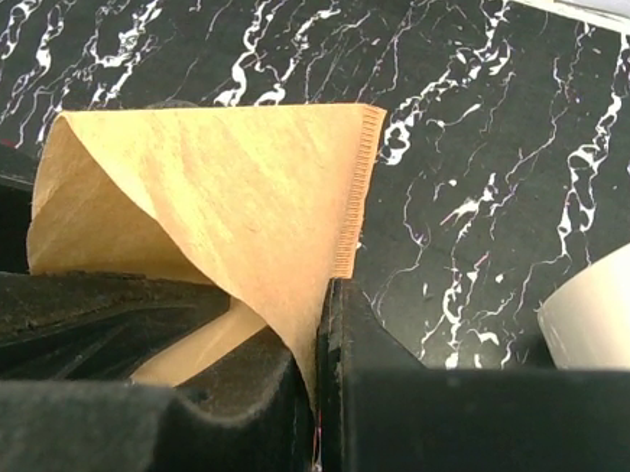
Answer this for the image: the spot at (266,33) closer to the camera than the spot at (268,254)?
No.
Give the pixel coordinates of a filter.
(224,192)
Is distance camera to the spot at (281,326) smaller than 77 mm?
No.
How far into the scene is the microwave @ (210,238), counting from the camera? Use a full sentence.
This image doesn't seem to have a microwave in it.
